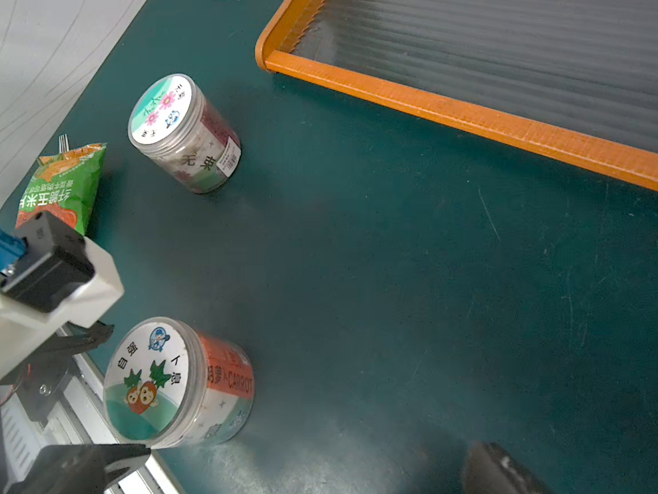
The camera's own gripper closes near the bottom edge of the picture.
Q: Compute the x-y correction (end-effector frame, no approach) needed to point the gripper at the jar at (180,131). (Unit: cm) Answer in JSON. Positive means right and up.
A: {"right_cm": -9.7, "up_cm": 2.1}
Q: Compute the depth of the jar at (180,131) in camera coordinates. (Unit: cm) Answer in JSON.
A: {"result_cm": 36.4}
